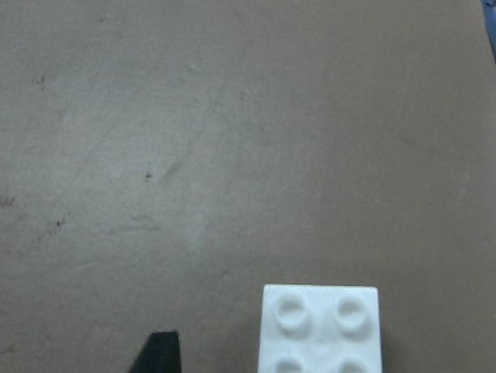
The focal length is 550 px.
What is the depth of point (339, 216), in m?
0.19
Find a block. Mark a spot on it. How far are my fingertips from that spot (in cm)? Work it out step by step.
Where the fingertips would meet: pixel (345, 343), depth ~ 16.0 cm
Block: pixel (319, 364), depth ~ 14.1 cm
Ahead = object depth - fingertip depth = 14.1 - 16.0 = -1.9 cm
Right of the fingertips ~ -0.8 cm
Down from the fingertips ~ -0.2 cm
Total distance = sqrt(ahead**2 + right**2 + down**2) = sqrt((-1.9)**2 + (-0.8)**2 + (-0.2)**2) = 2.1 cm
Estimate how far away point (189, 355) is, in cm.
16.3
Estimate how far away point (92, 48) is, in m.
0.23
